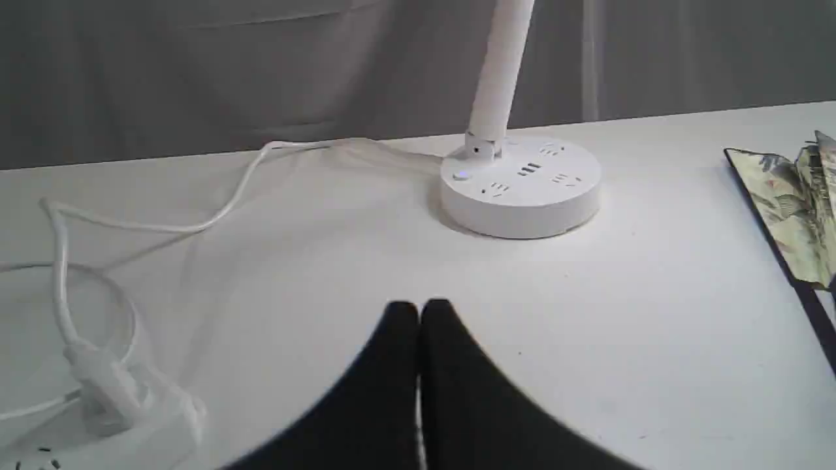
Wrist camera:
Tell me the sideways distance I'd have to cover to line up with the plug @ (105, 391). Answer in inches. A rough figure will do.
left by 6 inches
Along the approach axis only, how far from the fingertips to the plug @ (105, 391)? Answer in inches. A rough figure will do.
~6 inches
